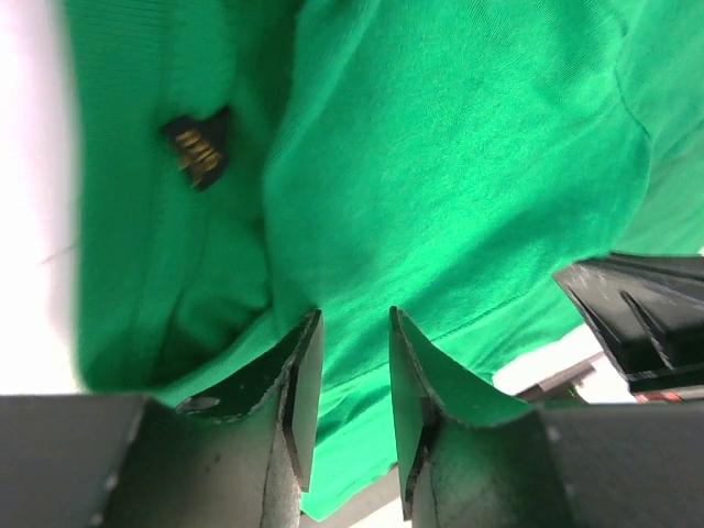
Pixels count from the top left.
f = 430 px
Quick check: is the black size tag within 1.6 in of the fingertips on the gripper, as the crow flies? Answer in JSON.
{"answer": false}
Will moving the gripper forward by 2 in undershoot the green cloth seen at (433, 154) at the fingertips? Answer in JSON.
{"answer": false}
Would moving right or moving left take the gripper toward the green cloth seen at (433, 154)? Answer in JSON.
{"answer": "right"}
